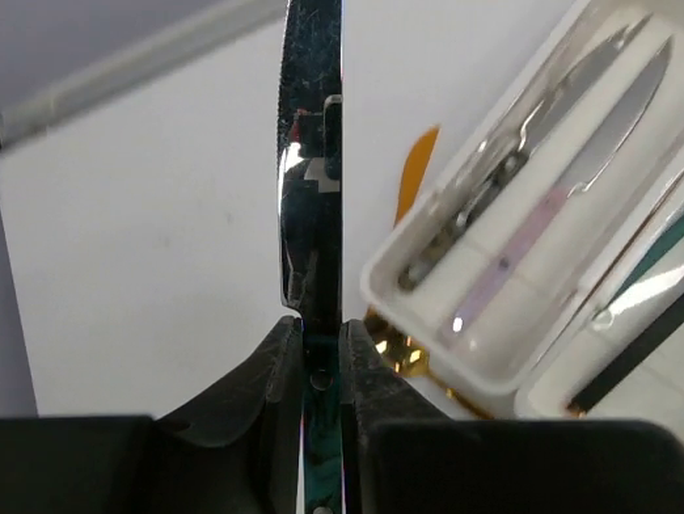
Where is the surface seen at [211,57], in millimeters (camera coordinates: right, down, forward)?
(-101, -155, 401)

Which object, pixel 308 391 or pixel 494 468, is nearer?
pixel 494 468

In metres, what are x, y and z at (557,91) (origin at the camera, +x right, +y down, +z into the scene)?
(0.139, -0.106, 0.329)

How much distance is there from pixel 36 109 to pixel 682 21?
48.9cm

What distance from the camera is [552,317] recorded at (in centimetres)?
27.2

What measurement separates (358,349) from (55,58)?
416mm

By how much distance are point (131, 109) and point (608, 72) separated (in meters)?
0.345

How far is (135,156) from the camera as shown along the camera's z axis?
0.394m

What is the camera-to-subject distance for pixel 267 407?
83 millimetres

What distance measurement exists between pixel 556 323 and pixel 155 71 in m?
0.355

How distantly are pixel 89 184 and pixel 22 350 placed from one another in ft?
0.446

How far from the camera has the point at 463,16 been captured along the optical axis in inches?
14.27

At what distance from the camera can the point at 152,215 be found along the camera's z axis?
379mm

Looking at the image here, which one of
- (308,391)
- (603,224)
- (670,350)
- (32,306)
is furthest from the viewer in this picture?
(32,306)

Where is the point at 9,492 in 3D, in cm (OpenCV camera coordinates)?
(-2.0, 1.4, 3.1)

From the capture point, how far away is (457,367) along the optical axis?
25.4 cm

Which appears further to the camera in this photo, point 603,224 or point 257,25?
point 257,25

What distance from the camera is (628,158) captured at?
12.30 inches

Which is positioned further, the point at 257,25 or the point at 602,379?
the point at 257,25

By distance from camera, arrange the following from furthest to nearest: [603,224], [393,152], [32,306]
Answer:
[32,306], [393,152], [603,224]

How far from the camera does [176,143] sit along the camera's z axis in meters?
0.389

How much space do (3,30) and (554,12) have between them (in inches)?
15.31

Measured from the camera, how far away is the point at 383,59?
368 millimetres
